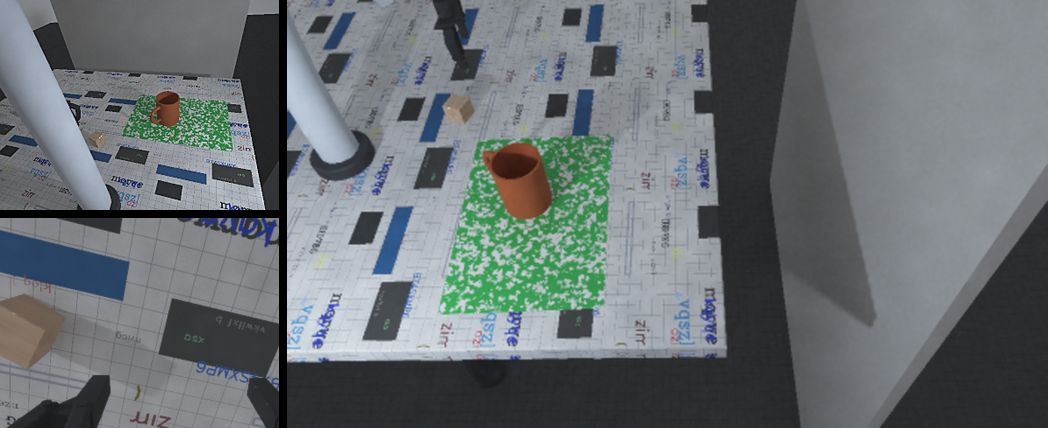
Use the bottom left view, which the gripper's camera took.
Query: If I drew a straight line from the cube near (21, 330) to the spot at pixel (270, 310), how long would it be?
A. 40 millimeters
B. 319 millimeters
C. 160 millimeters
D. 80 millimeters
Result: C. 160 millimeters
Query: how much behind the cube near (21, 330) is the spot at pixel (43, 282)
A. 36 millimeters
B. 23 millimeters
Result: B. 23 millimeters
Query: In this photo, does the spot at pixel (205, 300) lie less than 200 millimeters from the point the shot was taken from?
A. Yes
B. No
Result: A. Yes
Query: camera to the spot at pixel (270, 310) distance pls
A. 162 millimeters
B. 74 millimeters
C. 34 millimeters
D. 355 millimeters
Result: A. 162 millimeters
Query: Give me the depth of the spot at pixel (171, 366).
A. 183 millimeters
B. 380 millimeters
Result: A. 183 millimeters
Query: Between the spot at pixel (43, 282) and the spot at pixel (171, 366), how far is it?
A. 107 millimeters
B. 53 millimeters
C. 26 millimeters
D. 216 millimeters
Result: A. 107 millimeters
